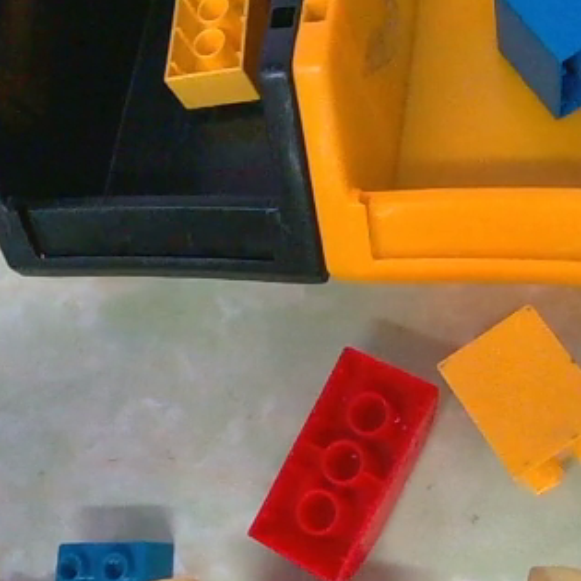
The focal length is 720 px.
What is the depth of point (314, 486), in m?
0.217
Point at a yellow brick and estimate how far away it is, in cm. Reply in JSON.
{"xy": [526, 395], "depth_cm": 19.5}
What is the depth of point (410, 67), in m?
0.267
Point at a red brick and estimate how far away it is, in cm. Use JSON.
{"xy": [345, 463], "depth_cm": 21.8}
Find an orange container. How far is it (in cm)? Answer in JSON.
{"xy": [548, 224], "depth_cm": 19.6}
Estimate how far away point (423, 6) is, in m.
0.274
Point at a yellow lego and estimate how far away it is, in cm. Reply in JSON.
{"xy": [216, 37], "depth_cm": 27.4}
